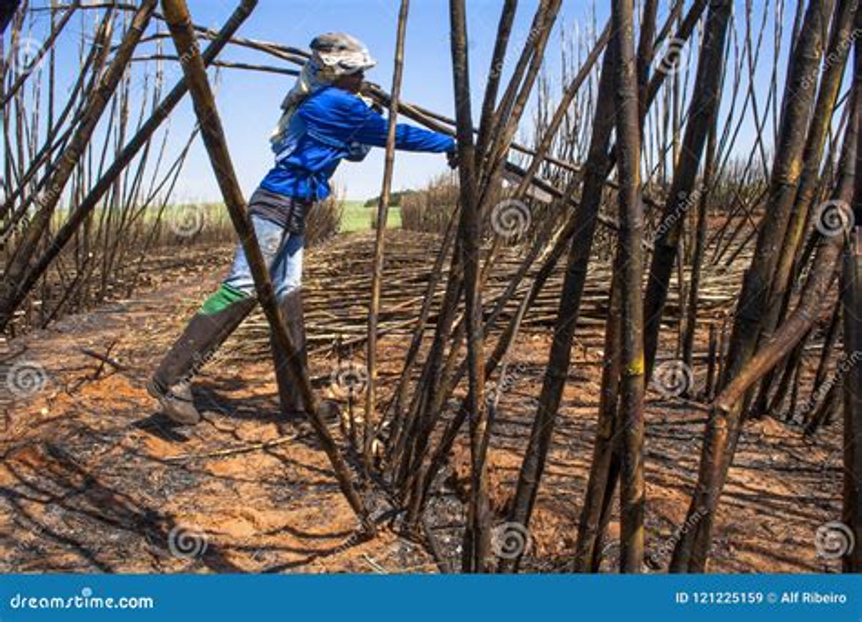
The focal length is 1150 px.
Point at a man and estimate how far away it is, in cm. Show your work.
Location: (286, 211)
Edge pixels: (180, 422), (366, 51)
Span in the image = √((366 − 180)² + (422 − 51)²) = 415 px
Actual span ≈ 166.9 cm
Distance from the camera = focal length × actual span ÷ span in the image = 1150 × 166.9 ÷ 415 = 462.5 cm
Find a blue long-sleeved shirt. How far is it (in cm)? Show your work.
Location: (335, 142)
Edge pixels: (260, 182), (446, 135)
Span in the image = √((446 − 260)² + (182 − 135)²) = 192 px
Actual span ≈ 76.0 cm
Distance from the camera = focal length × actual span ÷ span in the image = 1150 × 76.0 ÷ 192 = 455.2 cm
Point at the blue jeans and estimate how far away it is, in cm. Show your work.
Location: (273, 257)
Edge pixels: (233, 288), (300, 233)
Span in the image = √((300 − 233)² + (288 − 233)²) = 87 px
Actual span ≈ 35.7 cm
Distance from the camera = focal length × actual span ÷ span in the image = 1150 × 35.7 ÷ 87 = 471.9 cm
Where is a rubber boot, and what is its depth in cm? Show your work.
Location: (197, 351)
Edge pixels: (162, 410), (235, 290)
Span in the image = √((235 − 162)² + (410 − 290)²) = 140 px
Actual span ≈ 56.7 cm
Distance from the camera = focal length × actual span ÷ span in the image = 1150 × 56.7 ÷ 140 = 465.8 cm
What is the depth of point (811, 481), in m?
4.137
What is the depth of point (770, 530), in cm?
377.6
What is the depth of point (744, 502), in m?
3.928
